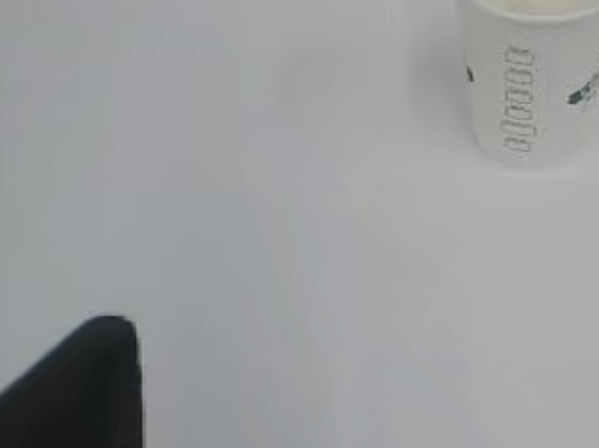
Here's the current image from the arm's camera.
Comparing the spot at pixel 323,11 with the spot at pixel 569,227, the nearer to the camera is the spot at pixel 569,227.
Going straight from the spot at pixel 109,401 to the spot at pixel 323,11 covers 495 millimetres.
Between the spot at pixel 109,401 and the spot at pixel 91,91, the one more in the foreground is the spot at pixel 109,401.
In this image, the depth of the spot at pixel 81,237 is roughly 498 millimetres.
Between the spot at pixel 101,335 and the spot at pixel 321,71, the one lying at greater depth is the spot at pixel 321,71.
Measured in 3D, the distance from the spot at pixel 101,335 to the spot at pixel 569,227 is 387 millimetres.
The vector from the spot at pixel 91,91 to the spot at pixel 321,71 has a length of 130 millimetres.
